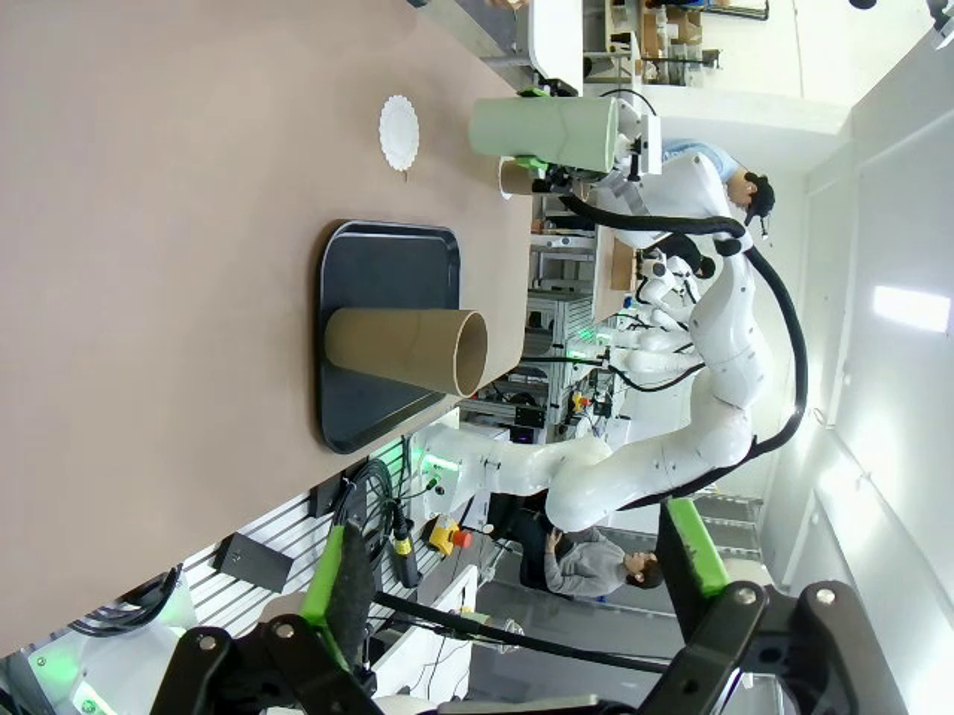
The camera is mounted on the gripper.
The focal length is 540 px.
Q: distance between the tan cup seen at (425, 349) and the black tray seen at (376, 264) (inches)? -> I'd say 7.2 inches.
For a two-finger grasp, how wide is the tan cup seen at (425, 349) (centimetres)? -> Around 7.0 centimetres, I'd say.
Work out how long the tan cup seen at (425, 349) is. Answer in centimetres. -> Looks like 16.9 centimetres.
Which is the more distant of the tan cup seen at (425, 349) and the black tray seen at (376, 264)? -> The farther one is the black tray.
